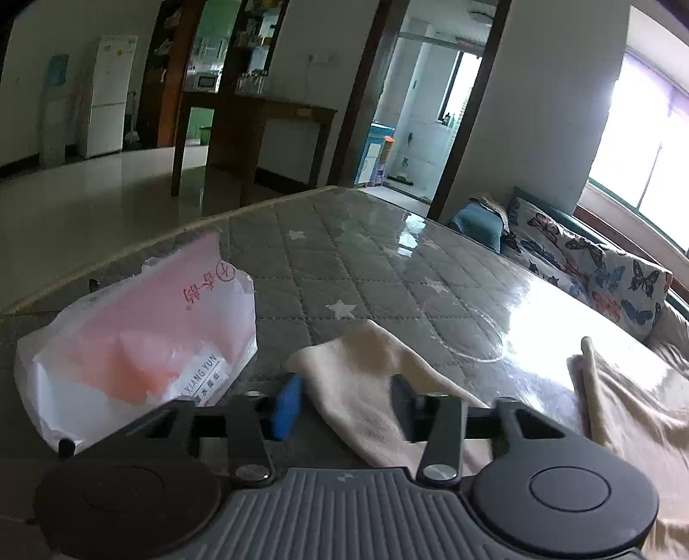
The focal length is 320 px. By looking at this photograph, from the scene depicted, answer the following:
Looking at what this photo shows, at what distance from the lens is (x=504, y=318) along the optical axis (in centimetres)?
31.2

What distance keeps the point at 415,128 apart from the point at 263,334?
4260mm

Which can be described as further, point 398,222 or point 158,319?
point 398,222

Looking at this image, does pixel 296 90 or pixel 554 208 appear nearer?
pixel 554 208

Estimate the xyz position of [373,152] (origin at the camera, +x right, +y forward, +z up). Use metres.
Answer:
(0.266, 2.961, 1.548)

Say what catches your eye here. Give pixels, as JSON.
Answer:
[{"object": "crinkled white plastic bag", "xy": [138, 344]}]

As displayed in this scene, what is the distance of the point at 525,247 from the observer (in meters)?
1.43

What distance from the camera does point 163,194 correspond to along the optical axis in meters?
1.95

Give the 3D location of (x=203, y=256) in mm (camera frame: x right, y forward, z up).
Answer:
(-65, 133, 22)

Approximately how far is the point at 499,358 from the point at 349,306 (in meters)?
0.14

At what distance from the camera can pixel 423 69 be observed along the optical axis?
10.501 ft

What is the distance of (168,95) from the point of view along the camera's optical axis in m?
2.64

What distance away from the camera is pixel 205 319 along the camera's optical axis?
0.438 ft

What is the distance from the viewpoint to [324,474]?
0.06m

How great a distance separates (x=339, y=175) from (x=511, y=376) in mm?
2189

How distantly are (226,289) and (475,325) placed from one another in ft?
0.74

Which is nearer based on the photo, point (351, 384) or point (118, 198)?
point (351, 384)

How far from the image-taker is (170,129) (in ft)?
9.62
